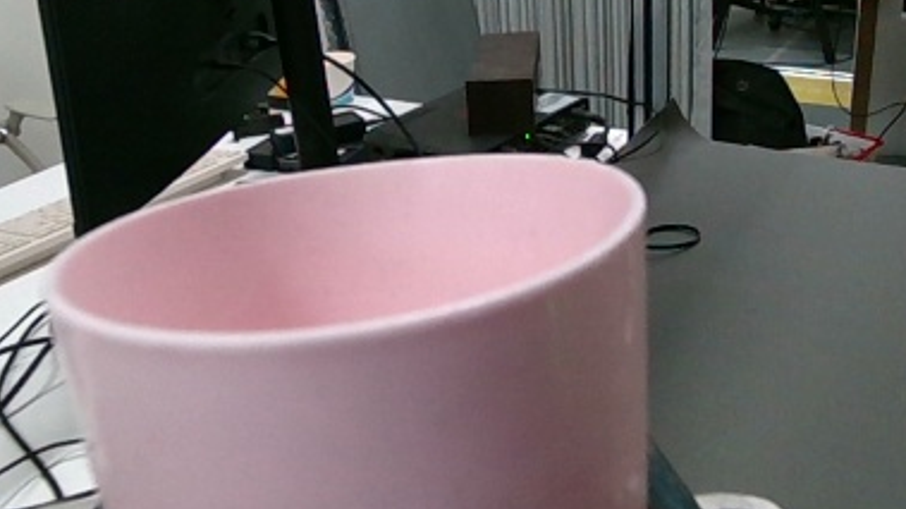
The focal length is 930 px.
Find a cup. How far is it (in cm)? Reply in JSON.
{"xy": [359, 381], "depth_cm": 8.4}
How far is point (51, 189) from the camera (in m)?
1.21
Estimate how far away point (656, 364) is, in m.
0.74
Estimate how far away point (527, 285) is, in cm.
8.9
